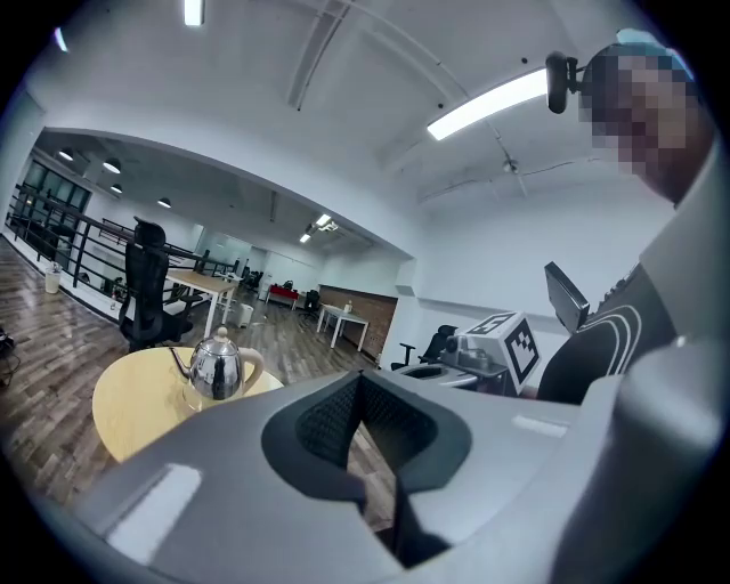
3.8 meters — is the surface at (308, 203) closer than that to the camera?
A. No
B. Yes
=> B. Yes
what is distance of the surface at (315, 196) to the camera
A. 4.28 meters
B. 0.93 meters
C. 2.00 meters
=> C. 2.00 meters
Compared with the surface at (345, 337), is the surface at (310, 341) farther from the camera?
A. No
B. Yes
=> A. No
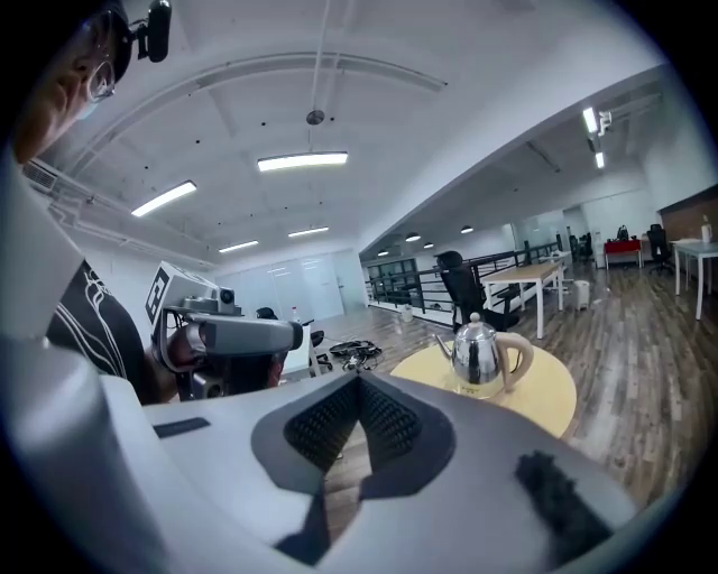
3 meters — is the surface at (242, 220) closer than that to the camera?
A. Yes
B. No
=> B. No
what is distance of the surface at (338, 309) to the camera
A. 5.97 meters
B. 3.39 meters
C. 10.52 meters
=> A. 5.97 meters
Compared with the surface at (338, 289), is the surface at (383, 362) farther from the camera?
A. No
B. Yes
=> A. No
